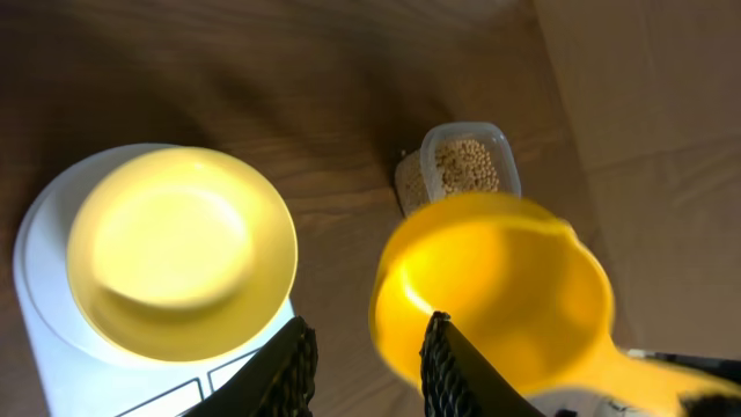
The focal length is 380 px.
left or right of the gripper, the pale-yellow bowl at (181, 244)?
left

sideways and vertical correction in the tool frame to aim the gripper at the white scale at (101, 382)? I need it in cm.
left: 16, down: 11

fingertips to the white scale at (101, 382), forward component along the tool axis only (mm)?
78

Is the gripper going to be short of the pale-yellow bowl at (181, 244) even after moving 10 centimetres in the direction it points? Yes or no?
yes

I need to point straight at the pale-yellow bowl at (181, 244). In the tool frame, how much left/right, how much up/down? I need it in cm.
left: 12, down: 5

